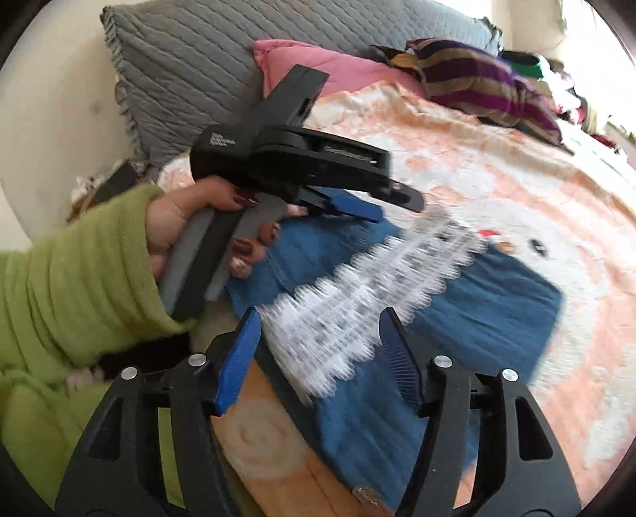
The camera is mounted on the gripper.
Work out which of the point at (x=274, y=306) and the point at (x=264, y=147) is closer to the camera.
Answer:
The point at (x=264, y=147)
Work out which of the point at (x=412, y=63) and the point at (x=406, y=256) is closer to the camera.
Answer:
The point at (x=406, y=256)
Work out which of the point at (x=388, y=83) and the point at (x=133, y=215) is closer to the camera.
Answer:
The point at (x=133, y=215)
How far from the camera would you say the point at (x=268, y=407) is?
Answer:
Around 143 mm
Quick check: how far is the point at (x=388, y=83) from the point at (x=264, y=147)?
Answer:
Around 586 mm
